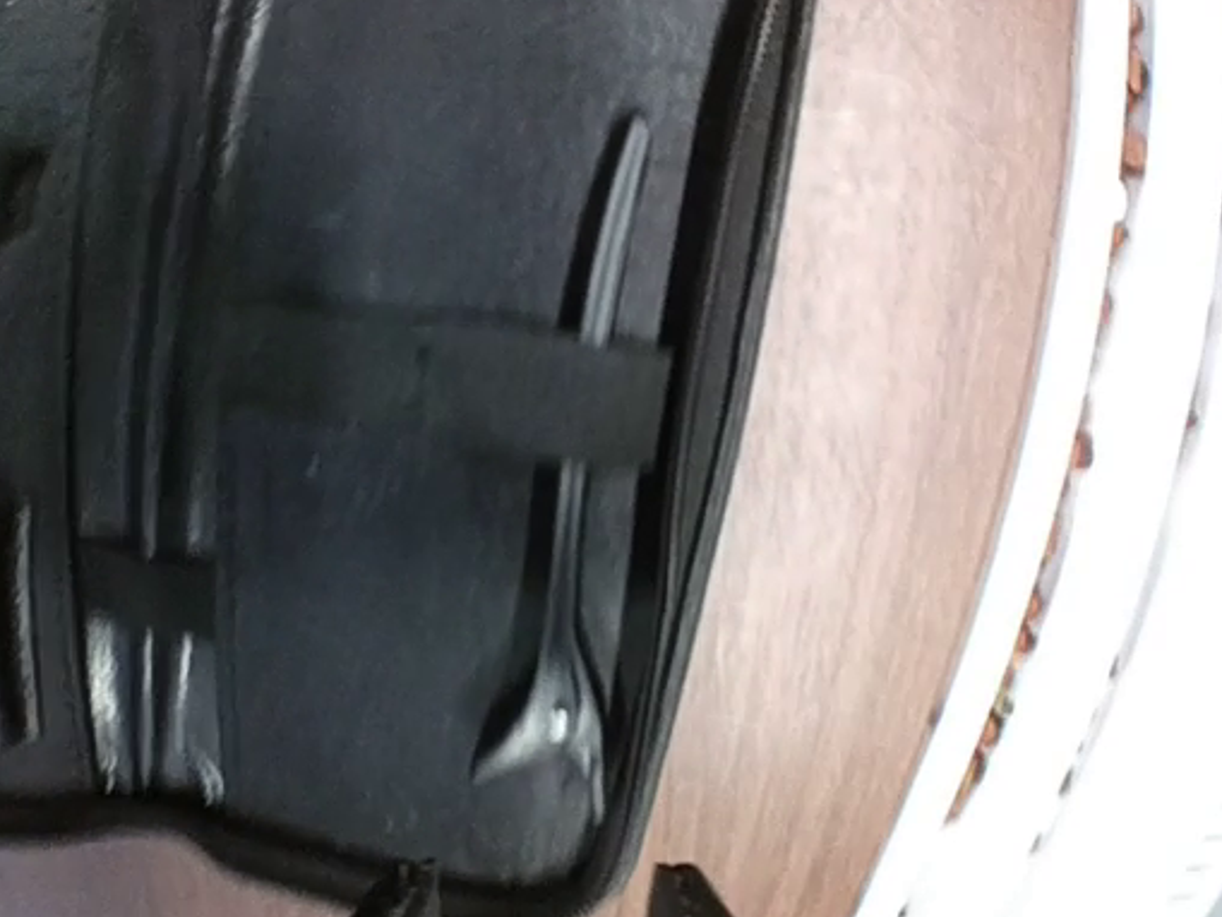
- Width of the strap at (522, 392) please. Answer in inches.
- approx. 0.7 in
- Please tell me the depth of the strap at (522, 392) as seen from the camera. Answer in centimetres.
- approx. 12.4 cm
